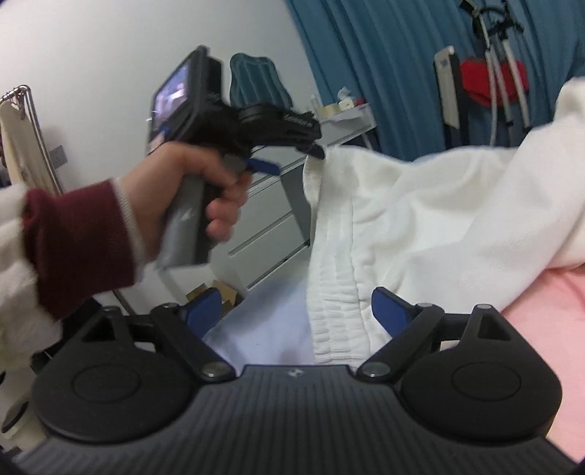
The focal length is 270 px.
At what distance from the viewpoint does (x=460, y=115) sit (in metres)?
0.891

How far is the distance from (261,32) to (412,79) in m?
1.029

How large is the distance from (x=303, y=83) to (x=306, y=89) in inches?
2.00

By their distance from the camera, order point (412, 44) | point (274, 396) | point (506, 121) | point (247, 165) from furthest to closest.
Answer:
point (412, 44) → point (506, 121) → point (247, 165) → point (274, 396)

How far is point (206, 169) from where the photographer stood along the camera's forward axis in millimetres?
210

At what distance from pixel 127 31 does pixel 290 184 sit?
1.373 metres

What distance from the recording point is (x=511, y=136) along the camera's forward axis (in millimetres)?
1008

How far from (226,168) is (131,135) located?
122.8cm

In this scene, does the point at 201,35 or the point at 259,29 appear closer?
the point at 201,35

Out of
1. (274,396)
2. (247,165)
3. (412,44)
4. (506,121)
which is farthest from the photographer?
(412,44)

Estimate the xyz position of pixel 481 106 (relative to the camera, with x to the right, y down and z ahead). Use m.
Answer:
(0.946, -0.636, 1.079)

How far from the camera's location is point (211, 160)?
0.693 feet

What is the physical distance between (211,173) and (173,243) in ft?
0.212

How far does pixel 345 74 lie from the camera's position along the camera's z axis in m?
1.632

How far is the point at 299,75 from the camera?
5.607 ft

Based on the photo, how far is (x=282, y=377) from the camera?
0.052m

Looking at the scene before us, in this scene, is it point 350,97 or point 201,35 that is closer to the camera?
point 201,35

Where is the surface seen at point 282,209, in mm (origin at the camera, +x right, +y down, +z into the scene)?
(-78, -91, 1256)

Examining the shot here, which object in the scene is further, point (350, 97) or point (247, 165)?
point (350, 97)

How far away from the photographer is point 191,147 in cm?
20.6

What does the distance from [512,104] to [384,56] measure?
0.826m

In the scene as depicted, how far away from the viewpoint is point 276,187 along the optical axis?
4.025ft

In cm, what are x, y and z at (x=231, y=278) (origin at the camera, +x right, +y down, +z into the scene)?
(-30.4, 22.2, 120.1)
